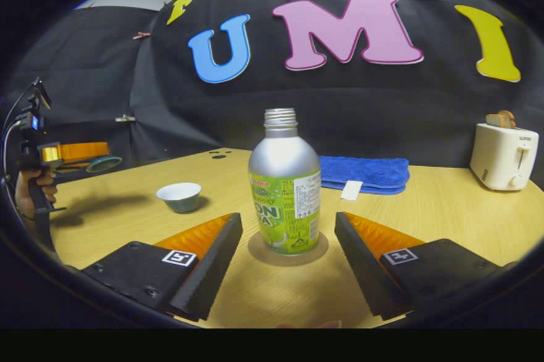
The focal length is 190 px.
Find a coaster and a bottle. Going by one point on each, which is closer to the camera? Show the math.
Coaster: pixel (290, 260), depth ≈ 17.8 cm
Bottle: pixel (284, 183), depth ≈ 14.8 cm
Compare the depths: 14.8 < 17.8
Closer: bottle
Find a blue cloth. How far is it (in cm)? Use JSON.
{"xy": [365, 173], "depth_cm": 37.2}
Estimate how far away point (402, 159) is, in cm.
43.1
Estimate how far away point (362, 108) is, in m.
0.43
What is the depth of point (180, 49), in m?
0.52
